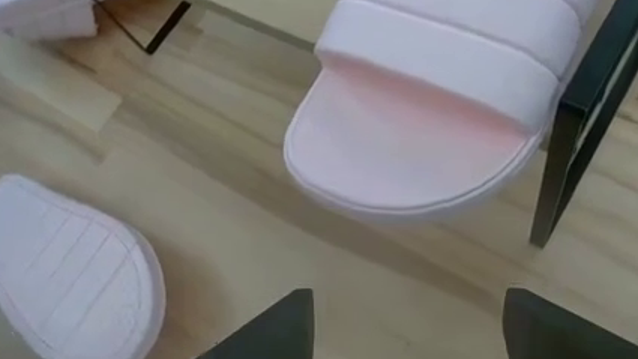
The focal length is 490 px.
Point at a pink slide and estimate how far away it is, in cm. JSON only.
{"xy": [419, 128], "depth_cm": 18.8}
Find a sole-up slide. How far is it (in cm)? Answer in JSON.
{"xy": [65, 265], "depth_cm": 34.7}
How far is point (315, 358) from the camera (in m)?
0.354
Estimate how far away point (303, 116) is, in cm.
20.1
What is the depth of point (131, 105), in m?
0.466
